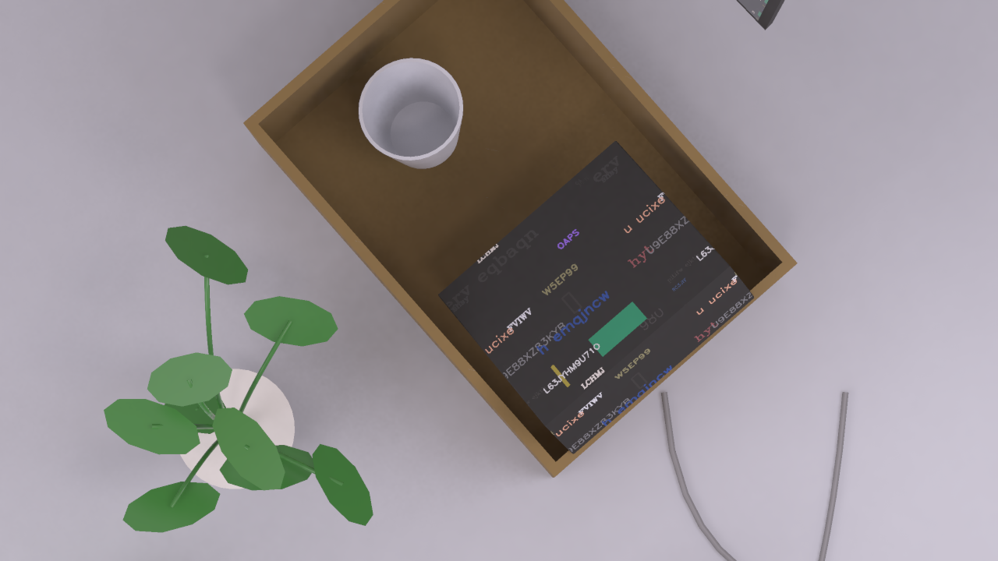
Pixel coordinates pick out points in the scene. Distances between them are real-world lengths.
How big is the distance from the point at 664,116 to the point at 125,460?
55.6 centimetres

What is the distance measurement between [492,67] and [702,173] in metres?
0.256

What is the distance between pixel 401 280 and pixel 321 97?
170 millimetres

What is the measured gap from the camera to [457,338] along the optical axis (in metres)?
2.890

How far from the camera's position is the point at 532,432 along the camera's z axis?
2885mm

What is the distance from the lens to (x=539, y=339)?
106.60 inches

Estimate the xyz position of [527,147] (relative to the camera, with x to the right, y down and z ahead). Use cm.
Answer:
(2.4, -11.4, 290.0)

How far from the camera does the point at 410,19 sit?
287.7 centimetres

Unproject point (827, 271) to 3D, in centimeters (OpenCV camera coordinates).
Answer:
(28.0, -0.8, 289.5)

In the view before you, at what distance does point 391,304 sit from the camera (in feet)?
9.499

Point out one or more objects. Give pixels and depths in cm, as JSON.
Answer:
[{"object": "cup", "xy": [412, 112], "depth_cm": 286.2}]

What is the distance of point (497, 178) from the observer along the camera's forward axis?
9.509ft

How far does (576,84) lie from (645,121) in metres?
0.113

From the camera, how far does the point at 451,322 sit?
2.891 m

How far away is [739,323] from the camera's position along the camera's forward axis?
2.892m
